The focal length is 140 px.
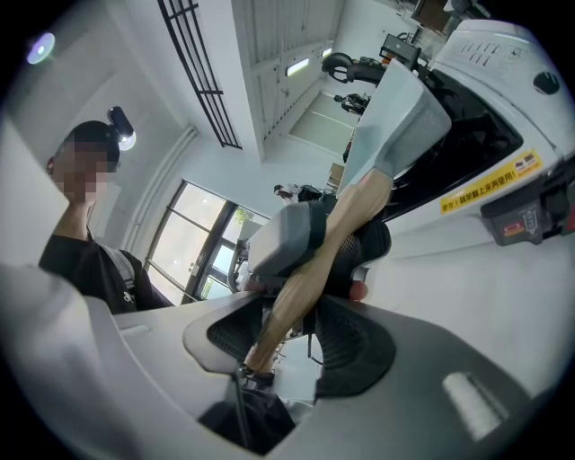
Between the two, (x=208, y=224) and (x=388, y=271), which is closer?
(x=388, y=271)

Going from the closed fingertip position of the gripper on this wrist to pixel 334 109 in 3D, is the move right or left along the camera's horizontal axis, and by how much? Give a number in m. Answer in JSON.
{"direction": "right", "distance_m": 1.578}

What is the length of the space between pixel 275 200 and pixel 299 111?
121.48 inches

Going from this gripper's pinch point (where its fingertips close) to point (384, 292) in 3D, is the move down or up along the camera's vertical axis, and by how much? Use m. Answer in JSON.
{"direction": "down", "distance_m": 0.054}

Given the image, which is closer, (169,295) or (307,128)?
(169,295)

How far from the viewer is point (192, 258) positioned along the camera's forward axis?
9.437ft

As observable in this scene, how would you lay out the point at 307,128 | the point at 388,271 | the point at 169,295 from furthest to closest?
the point at 307,128 → the point at 169,295 → the point at 388,271

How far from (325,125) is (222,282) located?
204.09 inches

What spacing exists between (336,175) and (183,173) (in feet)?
12.766

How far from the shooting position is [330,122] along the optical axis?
352.3 centimetres

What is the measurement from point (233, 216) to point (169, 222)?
74.87 inches

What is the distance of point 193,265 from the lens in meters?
2.768

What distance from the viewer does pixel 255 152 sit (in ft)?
9.066

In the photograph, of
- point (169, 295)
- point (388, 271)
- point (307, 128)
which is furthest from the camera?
point (307, 128)

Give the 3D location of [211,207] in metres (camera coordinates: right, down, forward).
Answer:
(-1.943, -0.485, 3.124)

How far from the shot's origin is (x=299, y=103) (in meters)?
3.501

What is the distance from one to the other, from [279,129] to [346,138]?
194.5 centimetres

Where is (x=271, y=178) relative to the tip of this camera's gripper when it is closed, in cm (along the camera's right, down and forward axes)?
(-39.5, -120.7, 296.7)

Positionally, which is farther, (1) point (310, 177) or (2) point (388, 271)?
(1) point (310, 177)

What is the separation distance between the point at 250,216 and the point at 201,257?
60.01 inches

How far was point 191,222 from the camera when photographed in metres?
3.014

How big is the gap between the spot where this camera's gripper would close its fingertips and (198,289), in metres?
3.673

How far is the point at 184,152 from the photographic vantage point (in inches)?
115.65

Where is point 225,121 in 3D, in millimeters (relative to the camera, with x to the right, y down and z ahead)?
(-1346, -2230, 2279)

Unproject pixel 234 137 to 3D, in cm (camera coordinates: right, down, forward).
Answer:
(-125.4, -210.3, 269.4)

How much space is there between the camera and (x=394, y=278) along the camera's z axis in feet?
0.567

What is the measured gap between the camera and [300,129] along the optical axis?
3415 mm
